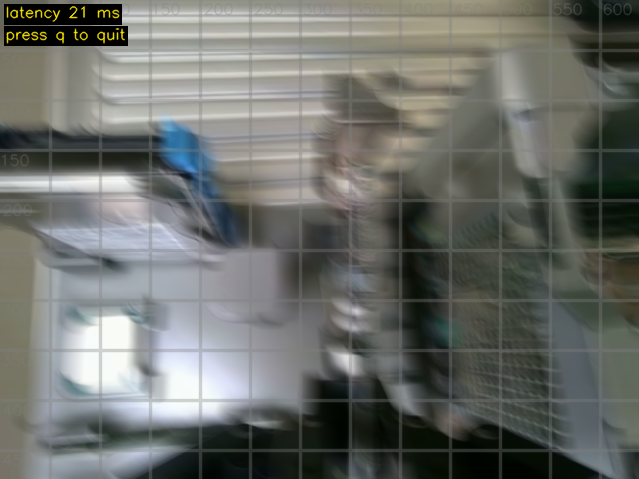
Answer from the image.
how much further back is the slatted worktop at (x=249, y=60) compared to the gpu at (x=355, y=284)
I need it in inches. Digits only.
7.8
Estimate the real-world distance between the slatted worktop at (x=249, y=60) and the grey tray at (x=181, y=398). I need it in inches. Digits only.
10.9
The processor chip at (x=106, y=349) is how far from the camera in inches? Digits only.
10.0
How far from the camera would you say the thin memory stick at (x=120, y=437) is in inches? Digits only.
9.6
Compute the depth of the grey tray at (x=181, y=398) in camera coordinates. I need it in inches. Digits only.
10.4
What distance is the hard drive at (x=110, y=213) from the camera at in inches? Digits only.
6.8
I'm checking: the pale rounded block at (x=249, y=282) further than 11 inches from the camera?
No
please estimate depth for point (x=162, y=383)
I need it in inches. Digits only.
10.4
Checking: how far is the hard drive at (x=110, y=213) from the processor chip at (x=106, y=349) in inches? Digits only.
4.9
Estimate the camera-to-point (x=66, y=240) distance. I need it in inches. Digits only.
8.1
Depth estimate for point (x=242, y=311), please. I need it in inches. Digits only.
5.9
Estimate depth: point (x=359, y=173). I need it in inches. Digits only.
5.8
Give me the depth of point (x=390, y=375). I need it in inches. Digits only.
11.3
